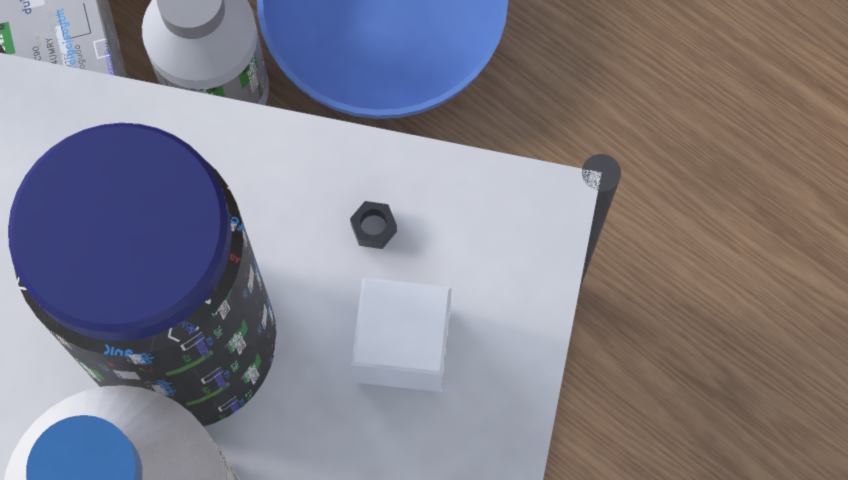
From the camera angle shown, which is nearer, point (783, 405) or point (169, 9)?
point (169, 9)

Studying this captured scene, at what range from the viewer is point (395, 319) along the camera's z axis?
61.1cm

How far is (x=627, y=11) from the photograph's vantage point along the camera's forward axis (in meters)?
0.89

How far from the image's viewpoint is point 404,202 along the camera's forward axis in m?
0.66

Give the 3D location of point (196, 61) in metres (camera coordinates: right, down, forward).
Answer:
(-0.107, -0.084, 0.785)

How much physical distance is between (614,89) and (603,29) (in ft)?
0.11

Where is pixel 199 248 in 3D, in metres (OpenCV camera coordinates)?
(-0.066, 0.002, 0.494)

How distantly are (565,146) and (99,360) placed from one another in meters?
0.40

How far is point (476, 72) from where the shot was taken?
2.732ft

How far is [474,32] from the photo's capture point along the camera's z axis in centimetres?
86.7

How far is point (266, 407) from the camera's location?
0.64m

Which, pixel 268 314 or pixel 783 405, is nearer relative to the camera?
pixel 268 314

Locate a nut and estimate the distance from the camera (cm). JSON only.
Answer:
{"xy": [373, 211], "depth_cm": 65.2}

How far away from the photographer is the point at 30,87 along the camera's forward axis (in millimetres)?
672

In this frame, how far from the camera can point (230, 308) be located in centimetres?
52.2

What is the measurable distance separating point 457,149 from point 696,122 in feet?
0.80

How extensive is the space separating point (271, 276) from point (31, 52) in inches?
8.82

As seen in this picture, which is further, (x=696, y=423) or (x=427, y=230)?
(x=696, y=423)
